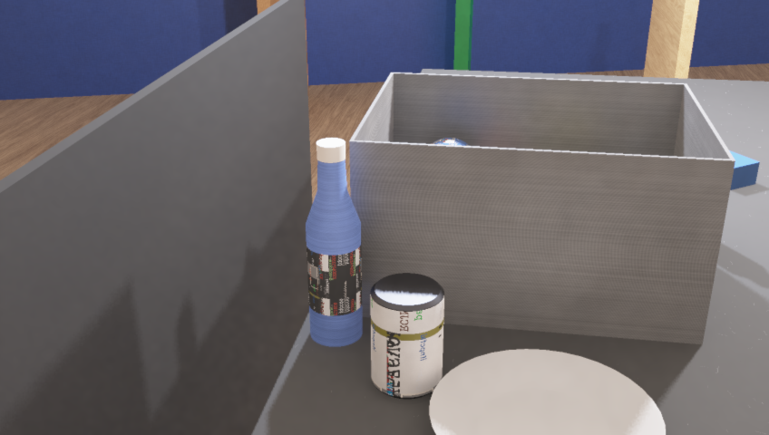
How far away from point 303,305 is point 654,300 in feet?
4.725

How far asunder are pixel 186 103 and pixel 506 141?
1.741ft

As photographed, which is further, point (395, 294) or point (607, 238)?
point (607, 238)

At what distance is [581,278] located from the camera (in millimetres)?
936

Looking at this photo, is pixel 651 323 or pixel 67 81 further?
pixel 67 81

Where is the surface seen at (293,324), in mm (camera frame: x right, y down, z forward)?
(-235, 277, 2172)

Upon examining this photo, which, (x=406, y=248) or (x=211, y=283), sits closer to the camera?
(x=406, y=248)

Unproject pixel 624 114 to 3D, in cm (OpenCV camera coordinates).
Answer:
(32.8, -14.1, 115.2)

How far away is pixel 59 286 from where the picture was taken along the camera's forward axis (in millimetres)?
1011

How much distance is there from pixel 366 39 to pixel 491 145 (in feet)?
11.105

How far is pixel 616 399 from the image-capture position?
83.4 centimetres

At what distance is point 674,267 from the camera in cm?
91.3

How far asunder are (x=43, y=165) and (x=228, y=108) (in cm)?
63.4

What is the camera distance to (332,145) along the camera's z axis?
868mm

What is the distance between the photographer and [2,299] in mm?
897

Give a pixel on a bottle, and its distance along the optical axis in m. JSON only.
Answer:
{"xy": [334, 253], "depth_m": 0.895}

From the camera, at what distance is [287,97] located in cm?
197.4

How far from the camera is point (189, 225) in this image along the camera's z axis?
4.649 feet
